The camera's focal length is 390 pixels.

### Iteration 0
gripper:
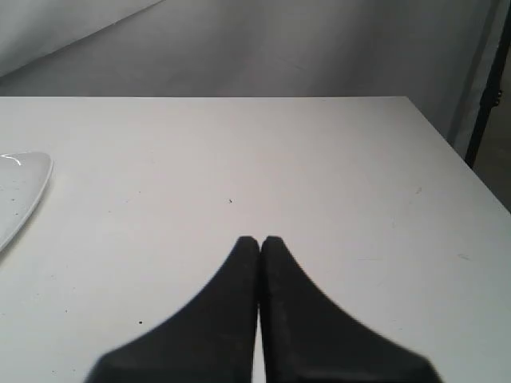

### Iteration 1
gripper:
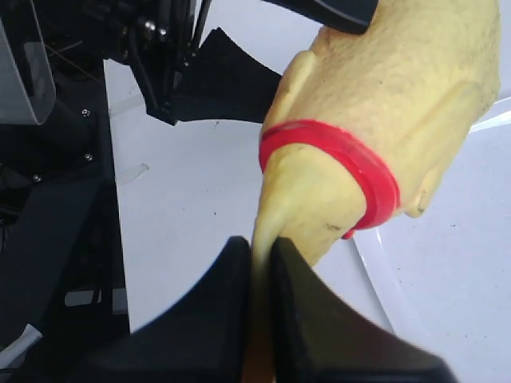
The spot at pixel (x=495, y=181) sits 0.368 m from the camera.
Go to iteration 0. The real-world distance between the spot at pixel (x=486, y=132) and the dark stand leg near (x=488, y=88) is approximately 0.118 m.
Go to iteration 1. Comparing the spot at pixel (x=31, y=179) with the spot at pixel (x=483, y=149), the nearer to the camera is the spot at pixel (x=483, y=149).
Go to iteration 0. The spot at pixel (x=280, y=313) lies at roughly 0.074 m from the camera.
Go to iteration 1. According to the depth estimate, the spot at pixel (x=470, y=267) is 0.342 m from the camera.
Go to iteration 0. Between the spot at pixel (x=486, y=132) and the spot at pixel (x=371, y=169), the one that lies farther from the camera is the spot at pixel (x=486, y=132).
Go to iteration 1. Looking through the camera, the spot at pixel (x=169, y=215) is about 0.439 m away.
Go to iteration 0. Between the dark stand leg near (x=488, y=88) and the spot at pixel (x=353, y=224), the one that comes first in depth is the spot at pixel (x=353, y=224).
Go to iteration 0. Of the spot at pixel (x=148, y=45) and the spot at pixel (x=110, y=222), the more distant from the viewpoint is the spot at pixel (x=148, y=45).
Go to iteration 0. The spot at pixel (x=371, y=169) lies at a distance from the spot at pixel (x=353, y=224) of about 0.115 m.
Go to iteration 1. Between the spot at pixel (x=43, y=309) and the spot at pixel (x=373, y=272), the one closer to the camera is the spot at pixel (x=373, y=272).
